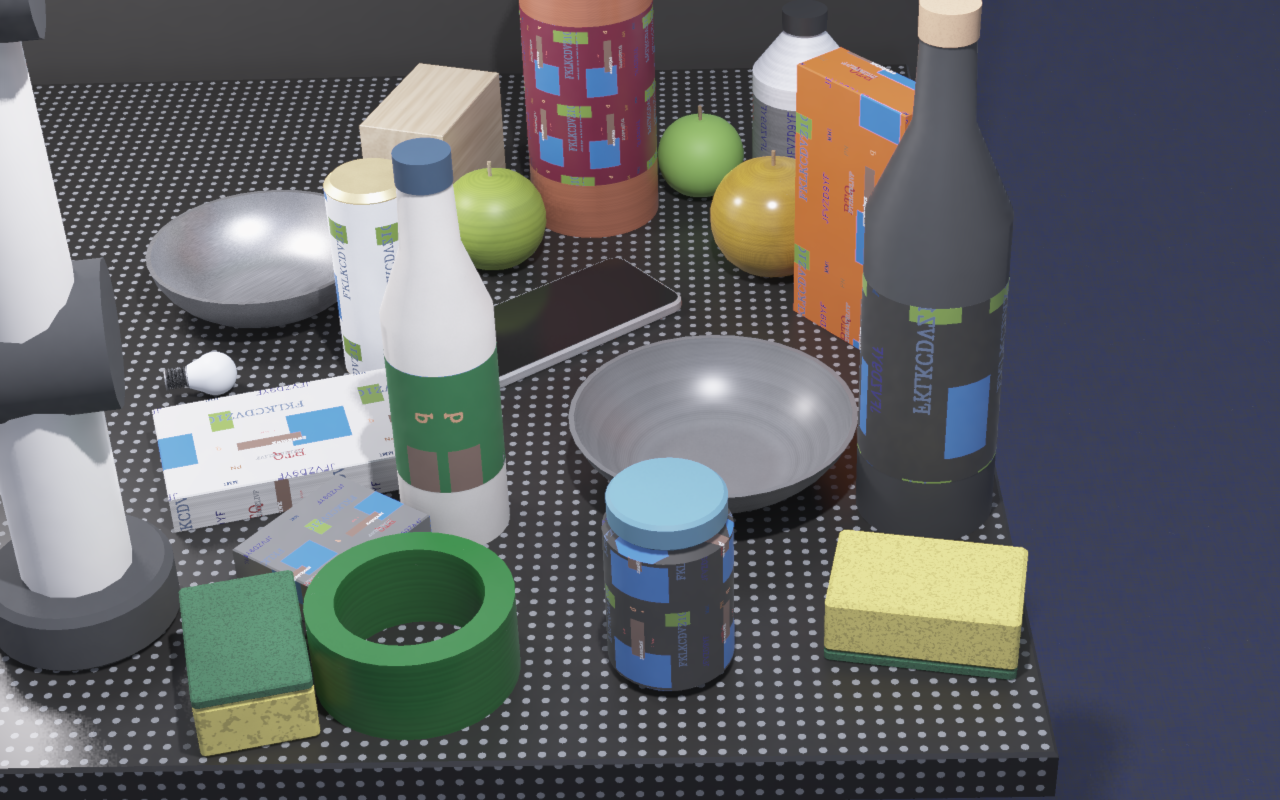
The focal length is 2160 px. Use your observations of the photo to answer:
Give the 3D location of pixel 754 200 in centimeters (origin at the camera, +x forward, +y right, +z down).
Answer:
(137.8, 7.3, -12.7)

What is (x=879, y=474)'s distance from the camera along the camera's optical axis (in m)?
1.18

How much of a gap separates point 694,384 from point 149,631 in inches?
14.03

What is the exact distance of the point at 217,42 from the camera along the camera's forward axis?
169.8cm

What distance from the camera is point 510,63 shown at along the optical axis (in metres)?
1.71

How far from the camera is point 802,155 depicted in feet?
4.33

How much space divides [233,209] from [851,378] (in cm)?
43.9

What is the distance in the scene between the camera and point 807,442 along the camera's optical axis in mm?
1248

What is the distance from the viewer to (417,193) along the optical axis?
3.554 ft

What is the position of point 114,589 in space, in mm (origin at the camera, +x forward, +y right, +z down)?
(1116, -271, 98)

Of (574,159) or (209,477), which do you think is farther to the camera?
(574,159)

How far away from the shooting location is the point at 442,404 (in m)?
1.14

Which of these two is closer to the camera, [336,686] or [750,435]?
[336,686]

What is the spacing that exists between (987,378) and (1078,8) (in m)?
2.39

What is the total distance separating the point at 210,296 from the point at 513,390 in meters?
0.23

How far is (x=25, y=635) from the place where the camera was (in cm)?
110.3
